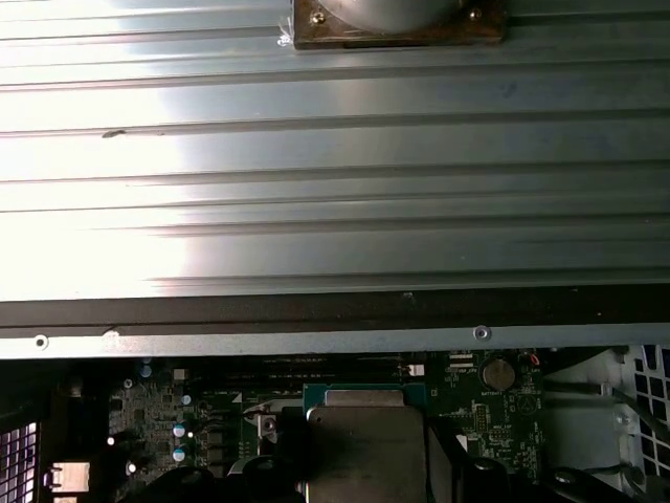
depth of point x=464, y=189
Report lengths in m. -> From the lens, point x=464, y=189 is about 0.31 m away.
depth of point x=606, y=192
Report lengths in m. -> From the lens, point x=606, y=192 is about 0.31 m away.
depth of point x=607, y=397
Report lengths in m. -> From the lens, point x=607, y=397 is about 0.28 m away.
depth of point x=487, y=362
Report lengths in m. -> From the lens, point x=487, y=362 is about 0.27 m away.
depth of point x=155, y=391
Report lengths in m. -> From the lens, point x=155, y=391 is about 0.27 m away.
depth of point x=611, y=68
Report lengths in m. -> From the lens, point x=611, y=68 is about 0.32 m away.
